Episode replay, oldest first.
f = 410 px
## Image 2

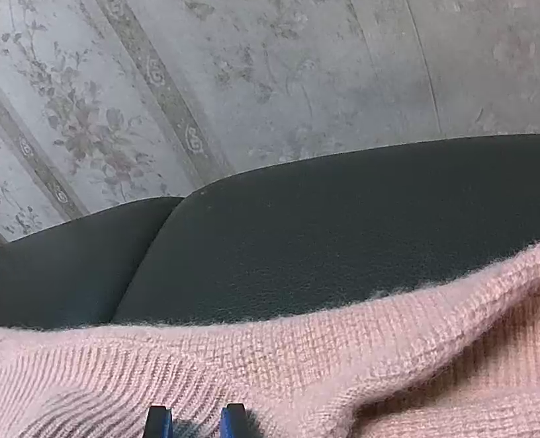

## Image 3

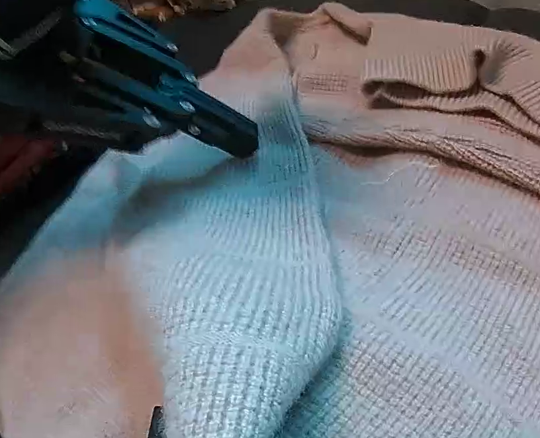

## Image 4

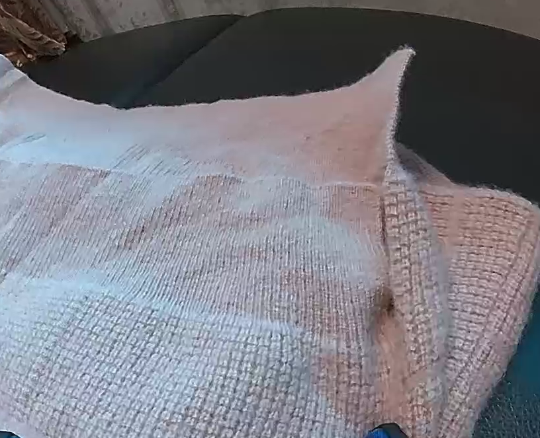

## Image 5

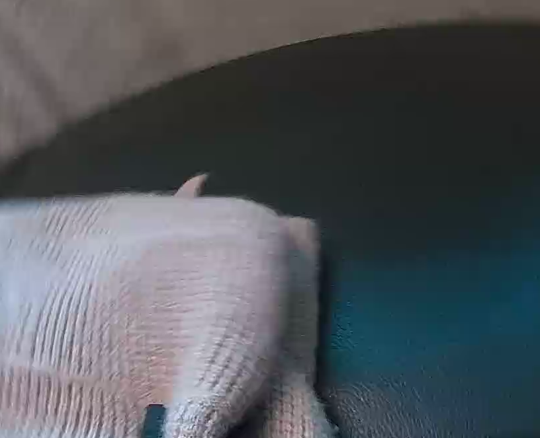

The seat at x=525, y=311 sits 132 mm from the camera.
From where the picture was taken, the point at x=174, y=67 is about 459 mm away.
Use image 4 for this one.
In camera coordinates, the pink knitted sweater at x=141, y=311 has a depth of 128 mm.
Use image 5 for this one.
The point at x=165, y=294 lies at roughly 142 mm from the camera.
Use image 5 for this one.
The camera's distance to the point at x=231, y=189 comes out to 235 mm.
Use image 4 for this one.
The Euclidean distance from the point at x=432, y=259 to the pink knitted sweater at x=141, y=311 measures 102 mm.
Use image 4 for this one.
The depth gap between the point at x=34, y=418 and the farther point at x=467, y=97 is 134 mm.
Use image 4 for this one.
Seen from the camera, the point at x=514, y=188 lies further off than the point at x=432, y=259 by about 39 mm.
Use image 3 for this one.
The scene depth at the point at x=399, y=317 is 136 mm.
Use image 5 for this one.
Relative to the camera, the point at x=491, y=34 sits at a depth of 299 mm.
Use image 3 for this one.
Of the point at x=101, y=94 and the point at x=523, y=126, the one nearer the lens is the point at x=101, y=94.
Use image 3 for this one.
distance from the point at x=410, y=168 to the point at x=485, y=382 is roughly 110 mm
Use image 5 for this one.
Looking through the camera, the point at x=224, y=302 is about 133 mm away.
